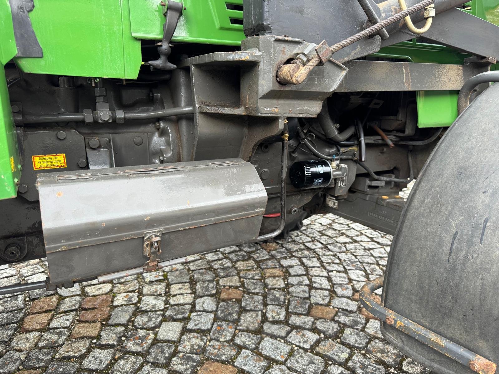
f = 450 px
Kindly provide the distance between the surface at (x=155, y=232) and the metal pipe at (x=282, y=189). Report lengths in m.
0.44 m

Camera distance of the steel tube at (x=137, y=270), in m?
1.09 m

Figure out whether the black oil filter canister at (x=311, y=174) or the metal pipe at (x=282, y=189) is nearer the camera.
The metal pipe

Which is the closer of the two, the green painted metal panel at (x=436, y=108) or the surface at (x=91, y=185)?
The surface at (x=91, y=185)

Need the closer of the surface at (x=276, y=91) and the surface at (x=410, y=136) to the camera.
The surface at (x=276, y=91)

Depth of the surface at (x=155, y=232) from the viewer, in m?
1.03 m

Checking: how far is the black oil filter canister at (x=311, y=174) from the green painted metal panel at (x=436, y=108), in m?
0.48 m

